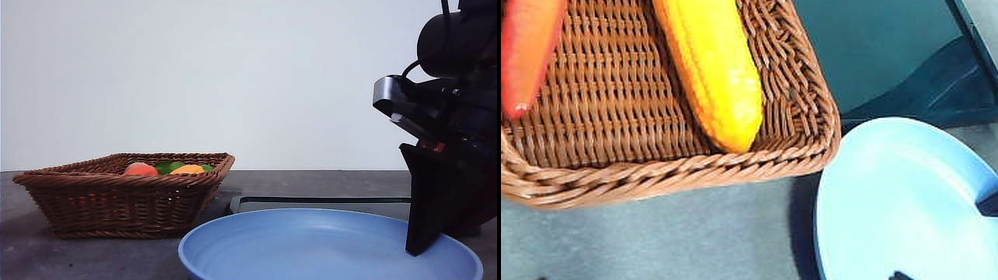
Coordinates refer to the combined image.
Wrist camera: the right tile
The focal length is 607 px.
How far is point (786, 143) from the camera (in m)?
0.34
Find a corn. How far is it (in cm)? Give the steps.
Location: (706, 42)
Endpoints: (672, 56), (745, 32)
Apparent size = sqrt((745 - 672)**2 + (56 - 32)**2) = 77 px
Physical size ~ 4.3 cm
Distance from the camera = focal length * physical size / apparent size = 607 * 4.3 / 77 = 33.9 cm
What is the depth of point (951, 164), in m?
0.45
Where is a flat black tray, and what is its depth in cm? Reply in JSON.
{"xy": [887, 24], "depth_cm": 51.4}
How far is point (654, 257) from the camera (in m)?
0.32
